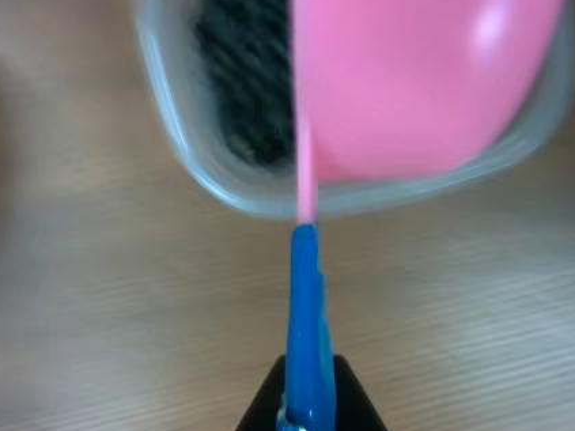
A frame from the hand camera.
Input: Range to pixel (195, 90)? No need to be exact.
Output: 0.23m
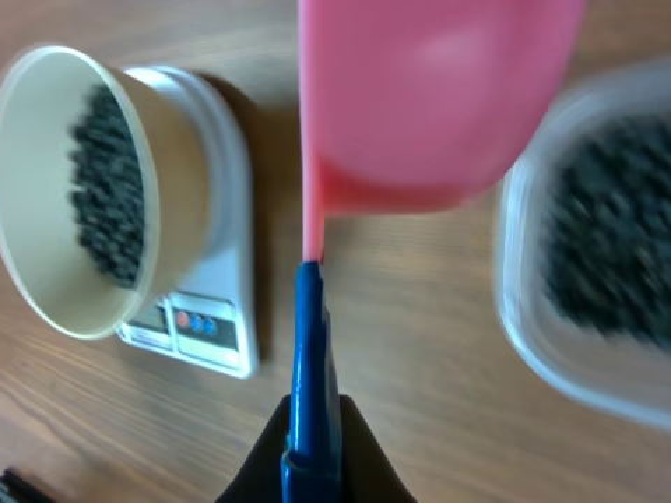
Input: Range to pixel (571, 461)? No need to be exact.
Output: 0.24m
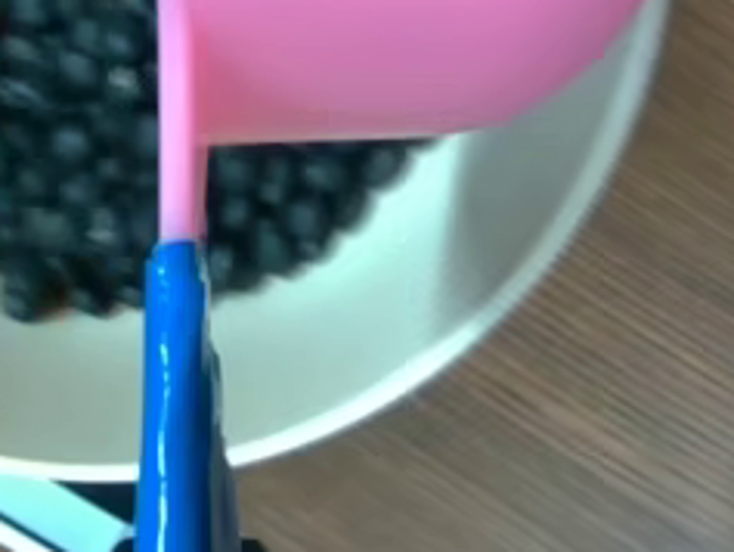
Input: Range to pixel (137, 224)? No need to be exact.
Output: 0.19m
